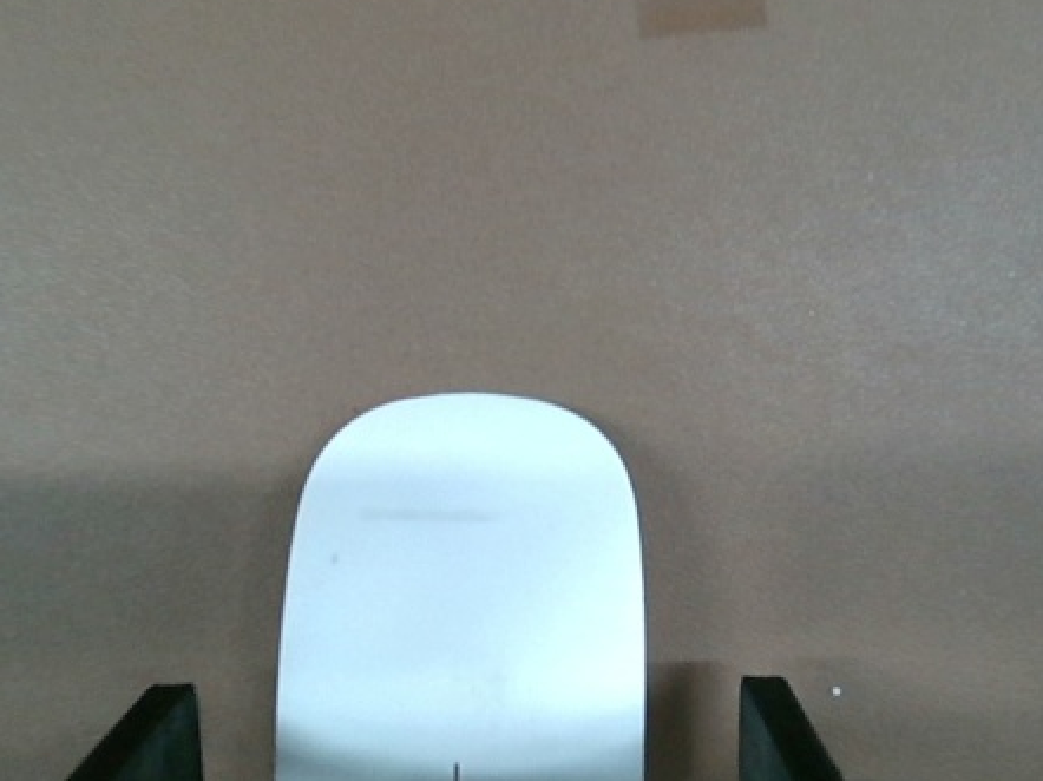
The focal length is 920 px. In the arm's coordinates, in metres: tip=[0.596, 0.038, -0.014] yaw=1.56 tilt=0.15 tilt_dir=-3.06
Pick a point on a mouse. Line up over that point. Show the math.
Mouse: at (463, 650)
Spot straight below the gripper: (473, 698)
Offset right in the picture ≈ 0.000 m
Offset up in the picture ≈ 0.014 m
Picture right, in the arm's axes = (cos(yaw), sin(yaw)) = (cos(1.56), sin(1.56)) = (0.011, 1.000)
Picture up, in the arm's axes = (-sin(yaw), cos(yaw)) = (-1.000, 0.011)
Move = offset right * picture right + offset up * picture up = 0.000 * (0.011, 1.000) + 0.014 * (-1.000, 0.011) = (-0.014, 0.000) m
Goal = tip + move = (0.596, 0.038) + (-0.014, 0.000) = (0.582, 0.038) m
Length of the move = sqrt((-0.014)^2 + 0.000^2) = 0.014 m
Lined up already (within 0.02 m)? 0.014 < 0.02, so yes
